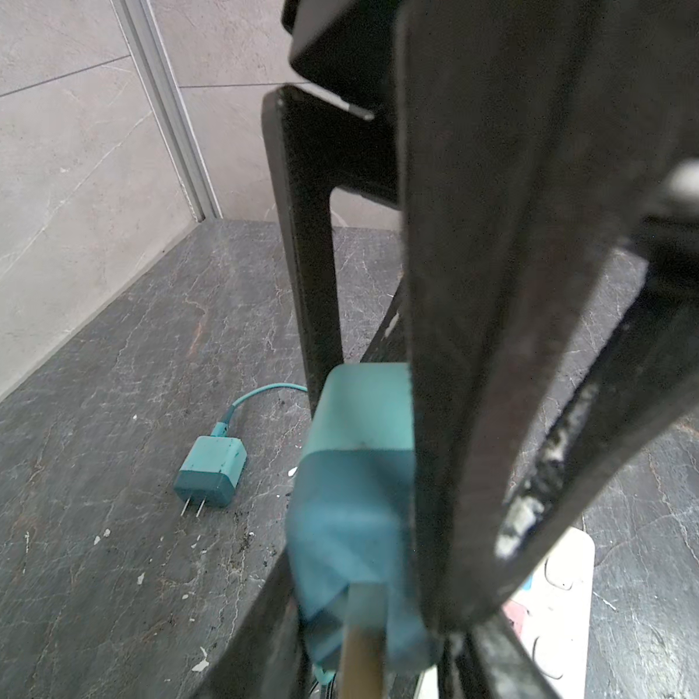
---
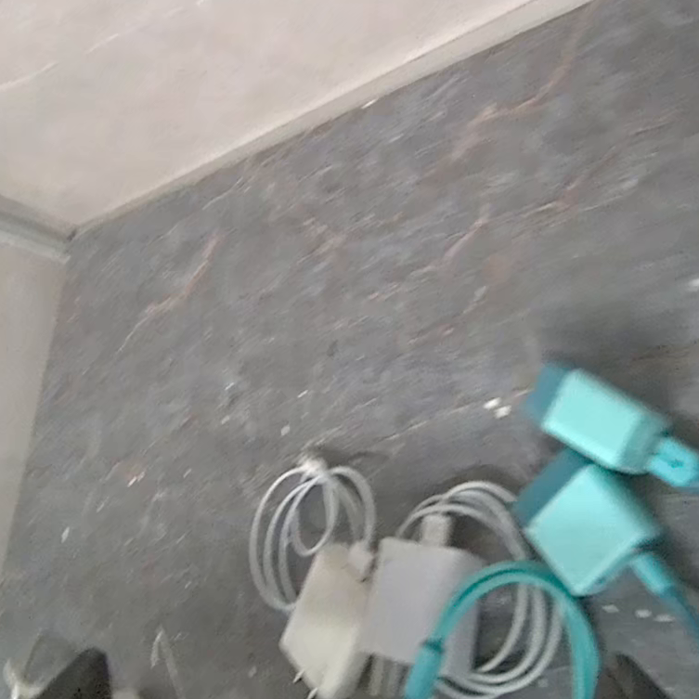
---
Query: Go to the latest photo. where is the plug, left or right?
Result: right
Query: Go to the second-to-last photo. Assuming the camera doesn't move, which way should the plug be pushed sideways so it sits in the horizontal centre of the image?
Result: right
